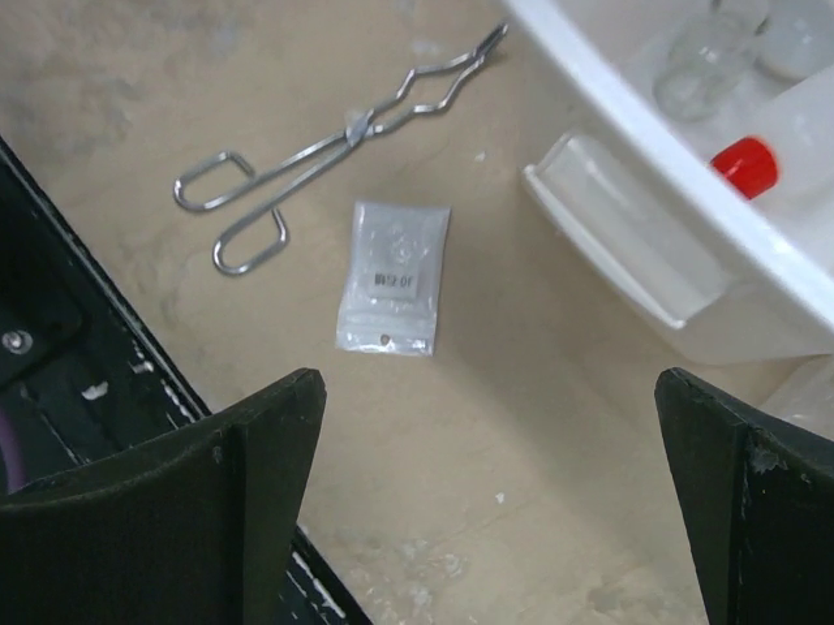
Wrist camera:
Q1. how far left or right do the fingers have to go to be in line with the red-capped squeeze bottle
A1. It comes to 18.7 cm to the right.

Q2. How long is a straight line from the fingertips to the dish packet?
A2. It's 20.7 cm.

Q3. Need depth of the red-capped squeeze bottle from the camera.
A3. Close to 31.9 cm.

